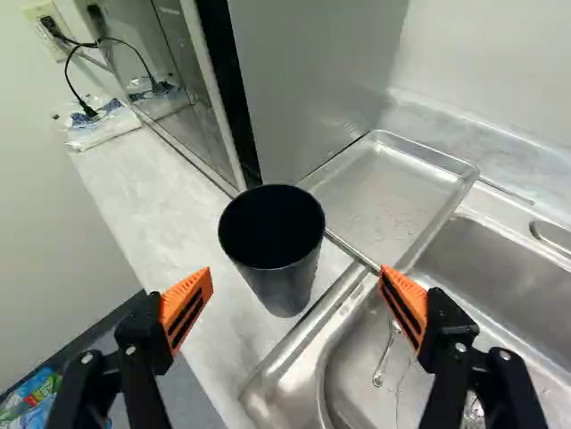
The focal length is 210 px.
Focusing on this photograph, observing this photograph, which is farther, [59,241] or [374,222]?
[59,241]

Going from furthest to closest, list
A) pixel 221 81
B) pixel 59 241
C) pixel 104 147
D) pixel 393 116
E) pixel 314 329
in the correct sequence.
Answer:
pixel 59 241 > pixel 104 147 > pixel 393 116 > pixel 314 329 > pixel 221 81

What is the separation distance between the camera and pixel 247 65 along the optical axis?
20.2 cm

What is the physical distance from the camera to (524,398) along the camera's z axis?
0.08 meters

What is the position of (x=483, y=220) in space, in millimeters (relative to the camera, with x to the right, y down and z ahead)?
(329, -6, 365)

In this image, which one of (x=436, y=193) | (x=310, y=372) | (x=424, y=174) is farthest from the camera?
(x=424, y=174)

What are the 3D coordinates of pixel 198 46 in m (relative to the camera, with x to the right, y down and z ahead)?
(-0.083, -0.153, 0.179)

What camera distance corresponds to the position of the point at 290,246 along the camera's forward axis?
0.830 ft

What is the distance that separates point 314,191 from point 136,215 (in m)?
0.34

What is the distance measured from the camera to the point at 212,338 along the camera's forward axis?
0.890 ft

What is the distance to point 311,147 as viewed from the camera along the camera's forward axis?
362 millimetres

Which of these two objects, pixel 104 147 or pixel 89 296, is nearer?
pixel 104 147

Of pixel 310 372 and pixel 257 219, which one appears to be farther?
pixel 310 372

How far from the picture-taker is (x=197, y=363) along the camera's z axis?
10.05 inches

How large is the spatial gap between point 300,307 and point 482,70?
1.647 ft

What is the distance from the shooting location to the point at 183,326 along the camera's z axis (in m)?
0.14

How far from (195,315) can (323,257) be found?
21.2 centimetres

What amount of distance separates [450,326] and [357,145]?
16.96 inches

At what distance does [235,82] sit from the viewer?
8.06 inches

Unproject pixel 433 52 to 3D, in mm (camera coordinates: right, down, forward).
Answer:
(262, -324, 390)

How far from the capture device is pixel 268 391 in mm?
237

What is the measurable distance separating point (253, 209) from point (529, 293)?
0.50 meters

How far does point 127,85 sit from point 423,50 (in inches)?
24.30
